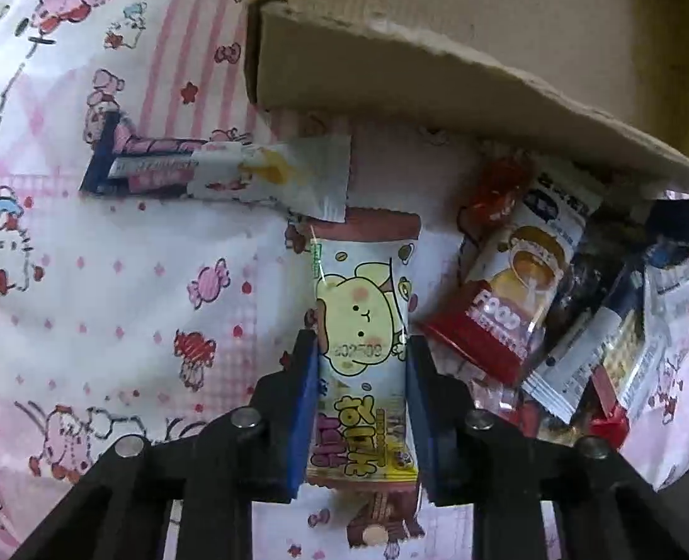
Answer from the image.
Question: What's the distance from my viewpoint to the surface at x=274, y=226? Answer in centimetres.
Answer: That's 13.2 cm.

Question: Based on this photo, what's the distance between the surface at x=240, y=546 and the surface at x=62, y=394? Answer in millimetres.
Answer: It comes to 107 mm.

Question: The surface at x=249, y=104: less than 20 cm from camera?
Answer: yes

